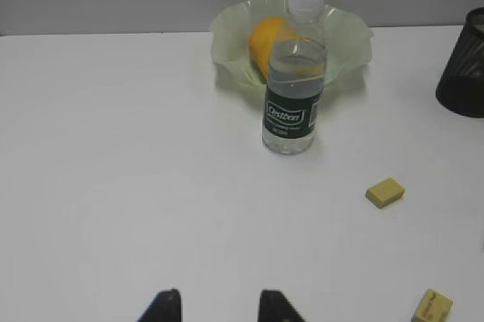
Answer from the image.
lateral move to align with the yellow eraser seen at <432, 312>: Right by 0.177 m
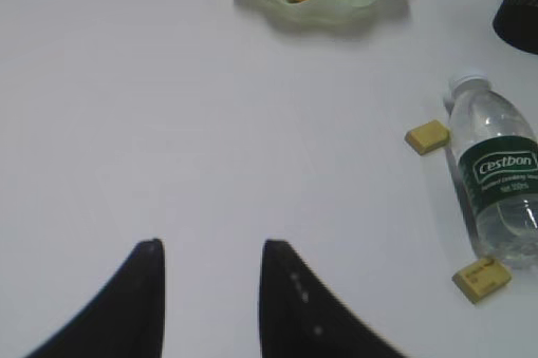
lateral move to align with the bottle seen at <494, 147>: Right by 0.212 m
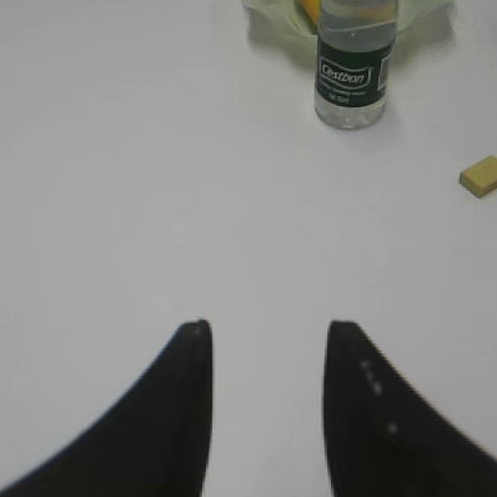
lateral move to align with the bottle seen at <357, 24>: Right by 0.069 m
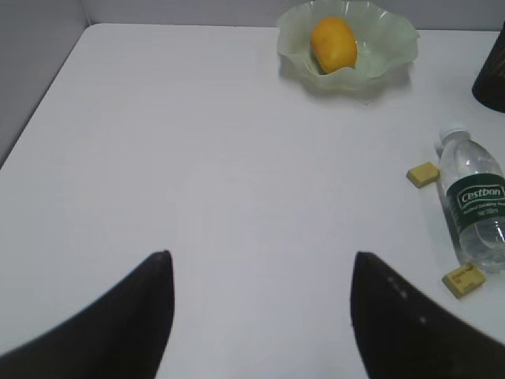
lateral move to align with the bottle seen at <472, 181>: Right by 0.213 m
